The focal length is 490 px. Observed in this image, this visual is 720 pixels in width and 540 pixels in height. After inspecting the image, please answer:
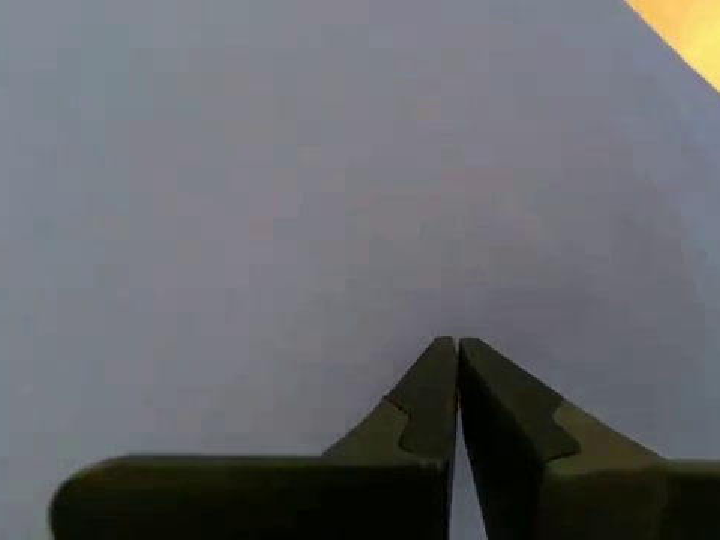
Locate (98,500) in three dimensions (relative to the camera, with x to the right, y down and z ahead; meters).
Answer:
(-0.019, 0.017, 0.037)

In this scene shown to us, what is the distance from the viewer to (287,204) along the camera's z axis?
0.376ft

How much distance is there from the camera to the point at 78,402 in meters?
0.121

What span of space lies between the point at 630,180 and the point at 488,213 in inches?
1.21

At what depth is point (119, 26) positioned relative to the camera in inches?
5.07

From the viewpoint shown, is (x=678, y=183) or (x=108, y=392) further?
(x=108, y=392)

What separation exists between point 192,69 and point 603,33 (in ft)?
0.318

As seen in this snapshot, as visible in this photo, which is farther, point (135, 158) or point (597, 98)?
point (135, 158)

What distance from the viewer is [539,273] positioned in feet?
0.332

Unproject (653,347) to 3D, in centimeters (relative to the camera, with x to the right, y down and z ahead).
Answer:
(6.0, 1.6, 9.5)

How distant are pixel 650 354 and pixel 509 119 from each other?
58 mm

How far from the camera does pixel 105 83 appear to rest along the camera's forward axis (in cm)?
12.8

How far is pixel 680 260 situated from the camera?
0.095 meters

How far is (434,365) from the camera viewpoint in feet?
0.273

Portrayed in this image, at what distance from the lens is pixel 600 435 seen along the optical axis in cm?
5.9

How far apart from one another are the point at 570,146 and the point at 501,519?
76mm

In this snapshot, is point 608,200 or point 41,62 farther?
point 41,62

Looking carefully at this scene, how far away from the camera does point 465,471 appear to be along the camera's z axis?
0.333 ft

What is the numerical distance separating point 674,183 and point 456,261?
4.8cm

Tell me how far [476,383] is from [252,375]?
5.6cm

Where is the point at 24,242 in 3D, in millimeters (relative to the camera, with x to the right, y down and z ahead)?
(-84, -7, 129)
